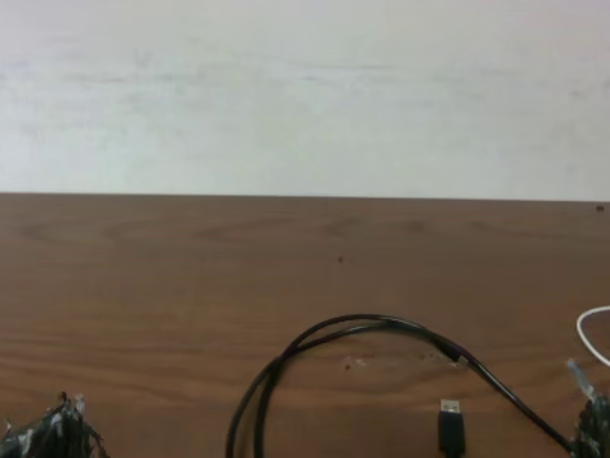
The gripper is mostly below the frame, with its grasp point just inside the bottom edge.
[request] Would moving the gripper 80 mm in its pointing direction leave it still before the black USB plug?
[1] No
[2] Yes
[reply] [2]
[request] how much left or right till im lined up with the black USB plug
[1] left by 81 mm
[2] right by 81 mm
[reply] [2]
